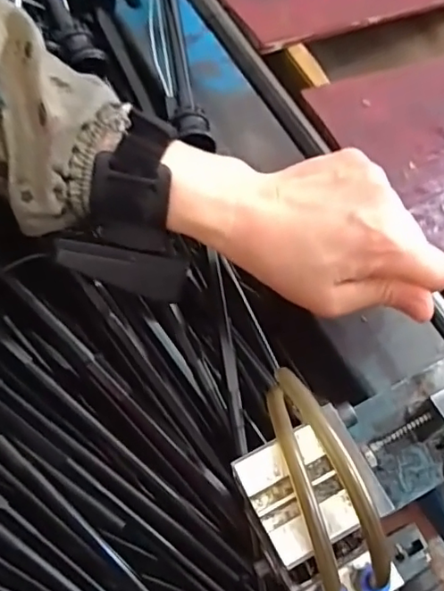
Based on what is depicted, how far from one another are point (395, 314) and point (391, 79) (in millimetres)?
214

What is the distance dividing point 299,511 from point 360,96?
332 millimetres

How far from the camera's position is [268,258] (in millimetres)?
287

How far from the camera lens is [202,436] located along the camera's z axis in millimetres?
350

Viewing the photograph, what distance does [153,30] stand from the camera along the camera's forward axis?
45.4 centimetres

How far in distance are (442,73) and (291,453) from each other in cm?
37.4

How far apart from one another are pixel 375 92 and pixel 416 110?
0.035 metres

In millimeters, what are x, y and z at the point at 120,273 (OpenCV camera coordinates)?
(-52, -8, 315)

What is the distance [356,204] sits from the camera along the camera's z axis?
0.283 meters

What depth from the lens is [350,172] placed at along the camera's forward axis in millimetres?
295

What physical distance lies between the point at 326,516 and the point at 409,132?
1.028 ft

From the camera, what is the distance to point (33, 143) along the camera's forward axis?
0.261 metres

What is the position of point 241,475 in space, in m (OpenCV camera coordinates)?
(0.010, 0.080, 0.235)

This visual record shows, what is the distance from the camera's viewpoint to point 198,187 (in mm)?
281

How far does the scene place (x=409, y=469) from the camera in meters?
0.285

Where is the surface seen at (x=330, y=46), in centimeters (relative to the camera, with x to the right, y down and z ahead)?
(10.8, -22.7, 55.6)

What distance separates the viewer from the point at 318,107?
17.21 inches
